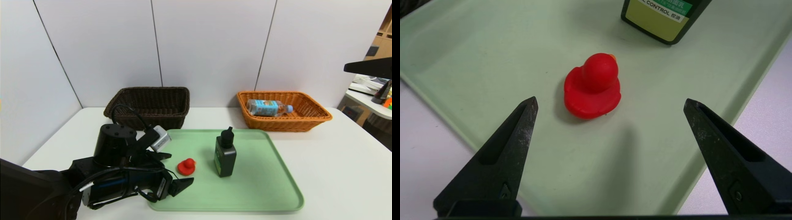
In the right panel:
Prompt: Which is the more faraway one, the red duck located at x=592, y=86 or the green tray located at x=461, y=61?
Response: the green tray

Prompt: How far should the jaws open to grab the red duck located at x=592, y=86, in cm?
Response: 4.3 cm

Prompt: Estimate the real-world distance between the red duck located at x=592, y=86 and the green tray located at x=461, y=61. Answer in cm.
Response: 12.0 cm

